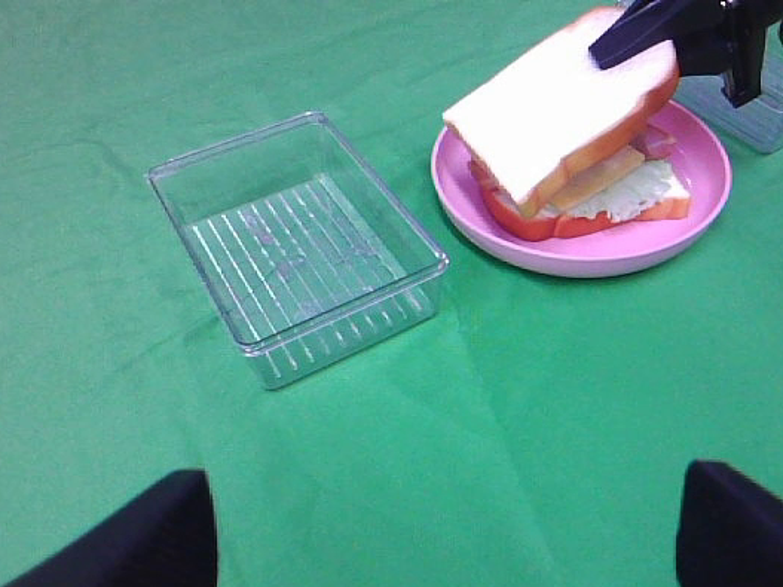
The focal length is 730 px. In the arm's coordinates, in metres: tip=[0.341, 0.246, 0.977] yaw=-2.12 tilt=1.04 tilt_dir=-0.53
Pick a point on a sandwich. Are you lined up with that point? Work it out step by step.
Sandwich: at (571, 162)
Spot straight below the gripper: below the picture
Gap right in the picture ≈ 0.077 m
Gap up in the picture ≈ 0.315 m
Picture right, in the arm's axes = (cos(yaw), sin(yaw)) = (cos(-2.12), sin(-2.12)) = (-0.522, -0.853)
Picture up, in the arm's axes = (-sin(yaw), cos(yaw)) = (0.853, -0.522)
Move = gap right · picture right + gap up · picture up = 0.077 · (-0.522, -0.853) + 0.315 · (0.853, -0.522) = (0.229, -0.230) m
New position = tip + move = (0.341, 0.246) + (0.229, -0.230) = (0.570, 0.016) m
Length of the move = √(0.229² + (-0.230)²) = 0.325 m
Lined up (within 0.02 m)? 0.325 ≥ 0.02, so no
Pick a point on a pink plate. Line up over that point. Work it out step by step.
Pink plate: at (623, 248)
Spot straight below the gripper: below the picture
Gap right in the picture ≈ 0.119 m
Gap up in the picture ≈ 0.302 m
Picture right, in the arm's axes = (cos(yaw), sin(yaw)) = (cos(-2.12), sin(-2.12)) = (-0.522, -0.853)
Picture up, in the arm's axes = (-sin(yaw), cos(yaw)) = (0.853, -0.522)
Move = gap right · picture right + gap up · picture up = 0.119 · (-0.522, -0.853) + 0.302 · (0.853, -0.522) = (0.195, -0.259) m
New position = tip + move = (0.341, 0.246) + (0.195, -0.259) = (0.536, -0.013) m
Length of the move = √(0.195² + (-0.259)²) = 0.324 m
Lined up before the move (within 0.02 m)? 0.324 ≥ 0.02, so no
